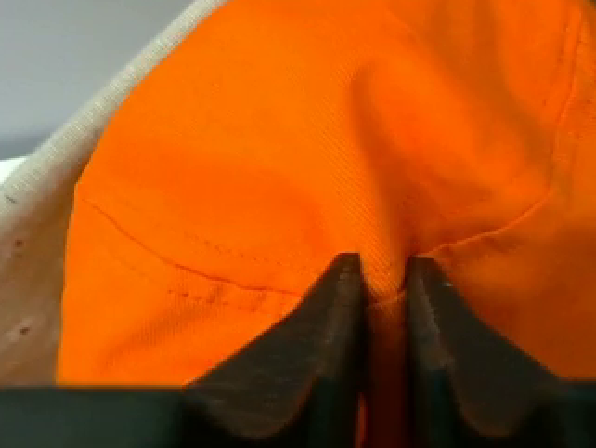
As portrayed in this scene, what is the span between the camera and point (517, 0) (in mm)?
165

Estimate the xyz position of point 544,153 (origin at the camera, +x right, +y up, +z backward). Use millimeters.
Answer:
(52, 15, -148)

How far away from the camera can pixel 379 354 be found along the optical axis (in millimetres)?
125

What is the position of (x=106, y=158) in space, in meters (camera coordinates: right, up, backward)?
(-0.042, 0.015, -0.167)

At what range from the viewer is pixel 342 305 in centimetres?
11.1

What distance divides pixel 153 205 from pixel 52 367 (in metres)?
0.111

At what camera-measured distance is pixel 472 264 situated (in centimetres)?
14.1

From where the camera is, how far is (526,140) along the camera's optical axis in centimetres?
14.6

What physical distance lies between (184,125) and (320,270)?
48 millimetres

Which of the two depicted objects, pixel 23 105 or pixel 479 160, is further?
pixel 23 105

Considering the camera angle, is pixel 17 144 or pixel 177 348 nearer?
pixel 177 348

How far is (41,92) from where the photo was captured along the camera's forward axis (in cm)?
36.7

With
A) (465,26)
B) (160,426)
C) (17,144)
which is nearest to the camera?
(160,426)

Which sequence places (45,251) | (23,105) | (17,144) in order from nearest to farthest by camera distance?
1. (45,251)
2. (23,105)
3. (17,144)

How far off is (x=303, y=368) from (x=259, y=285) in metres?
0.054

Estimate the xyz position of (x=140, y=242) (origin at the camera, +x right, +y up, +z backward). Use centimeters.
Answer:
(-3.1, -0.3, -15.3)

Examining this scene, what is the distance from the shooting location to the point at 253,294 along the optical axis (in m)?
0.141

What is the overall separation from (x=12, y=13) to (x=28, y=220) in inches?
5.39

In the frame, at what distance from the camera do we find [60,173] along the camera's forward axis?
19.7 cm

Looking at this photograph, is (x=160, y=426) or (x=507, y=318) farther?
(x=507, y=318)

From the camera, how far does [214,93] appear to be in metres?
0.161

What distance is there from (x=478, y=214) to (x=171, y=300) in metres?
0.062

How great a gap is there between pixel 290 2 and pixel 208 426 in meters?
0.139
